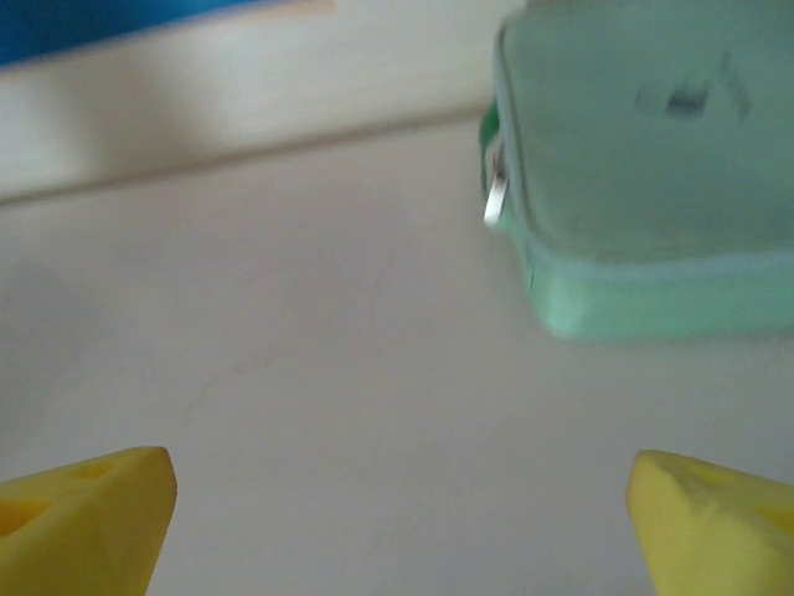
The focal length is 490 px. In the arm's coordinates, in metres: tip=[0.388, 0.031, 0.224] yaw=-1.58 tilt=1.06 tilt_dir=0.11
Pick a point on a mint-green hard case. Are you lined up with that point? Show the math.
Mint-green hard case: at (645, 175)
Spot straight below the gripper: (480, 565)
Gap right in the picture: about 0.116 m
Gap up in the picture: about 0.186 m
Picture right, in the arm's axes = (cos(yaw), sin(yaw)) = (cos(-1.58), sin(-1.58)) = (-0.009, -1.000)
Picture up, in the arm's axes = (-sin(yaw), cos(yaw)) = (1.000, -0.009)
Move = gap right * picture right + gap up * picture up = 0.116 * (-0.009, -1.000) + 0.186 * (1.000, -0.009) = (0.185, -0.118) m
Goal = tip + move = (0.388, 0.031) + (0.185, -0.118) = (0.573, -0.087) m
Distance to move = sqrt(0.185^2 + (-0.118)^2) = 0.219 m
Lined up (within 0.02 m)? 0.219 >= 0.02, so no
